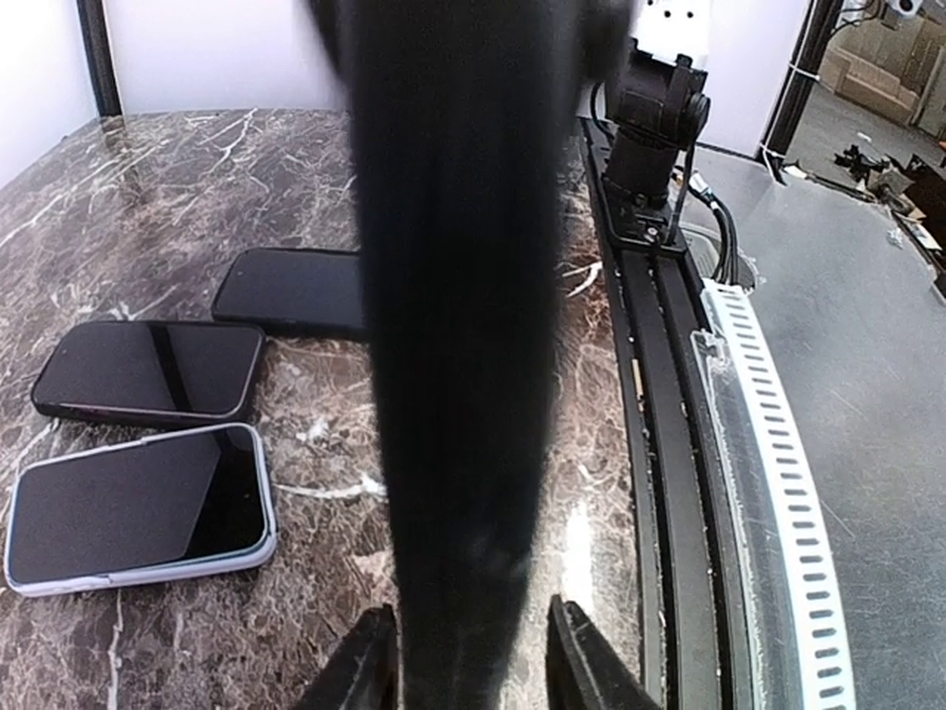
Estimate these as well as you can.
If the phone were pushed directly toward the centre of the photo, which way would it move in the image, right or left? Right.
Taking min over x of the image's centre point and the phone, which would be picked, the object or the centre? The object.
